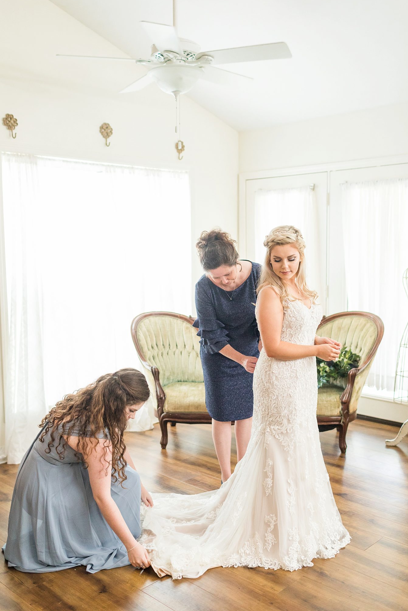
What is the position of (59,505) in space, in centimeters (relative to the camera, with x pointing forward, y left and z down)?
(252, 67, 93)

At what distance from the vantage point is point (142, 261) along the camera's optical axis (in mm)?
5015

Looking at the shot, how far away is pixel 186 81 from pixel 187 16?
1327 millimetres

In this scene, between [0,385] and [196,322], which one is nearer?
[196,322]

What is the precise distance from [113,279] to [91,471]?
263cm

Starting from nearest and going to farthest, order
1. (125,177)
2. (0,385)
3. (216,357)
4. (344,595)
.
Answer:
(344,595), (216,357), (0,385), (125,177)

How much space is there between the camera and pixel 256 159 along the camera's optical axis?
568 cm

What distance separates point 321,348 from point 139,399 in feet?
2.88

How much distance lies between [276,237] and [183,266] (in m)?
2.89

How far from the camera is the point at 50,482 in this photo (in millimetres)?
2522

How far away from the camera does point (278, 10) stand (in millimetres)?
3719

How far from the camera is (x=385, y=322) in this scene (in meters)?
4.85

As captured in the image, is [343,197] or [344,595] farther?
[343,197]

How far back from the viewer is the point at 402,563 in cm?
263

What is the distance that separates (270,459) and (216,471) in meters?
1.31

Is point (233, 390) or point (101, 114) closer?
point (233, 390)

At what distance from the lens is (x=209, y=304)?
313cm

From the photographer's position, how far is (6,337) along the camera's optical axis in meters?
4.11

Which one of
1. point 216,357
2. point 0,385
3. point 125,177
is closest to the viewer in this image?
point 216,357

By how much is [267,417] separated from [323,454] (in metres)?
1.68

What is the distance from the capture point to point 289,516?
2555 mm

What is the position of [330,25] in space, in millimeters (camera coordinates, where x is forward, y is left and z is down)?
(3788, -879, -1954)

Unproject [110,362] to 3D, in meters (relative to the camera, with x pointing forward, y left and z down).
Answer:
(4.84, 0.84, 0.51)
